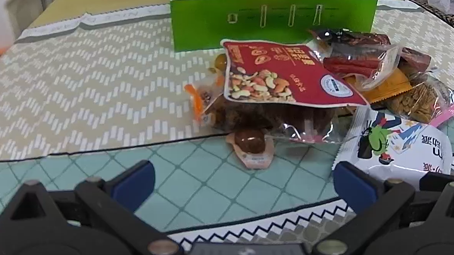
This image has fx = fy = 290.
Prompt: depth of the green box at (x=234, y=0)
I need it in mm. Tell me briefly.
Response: 320 millimeters, roughly.

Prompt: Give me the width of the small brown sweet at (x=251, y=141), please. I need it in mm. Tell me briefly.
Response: 23 millimeters or so.

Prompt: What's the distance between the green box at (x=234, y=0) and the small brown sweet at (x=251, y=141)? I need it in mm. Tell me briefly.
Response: I get 177 millimeters.

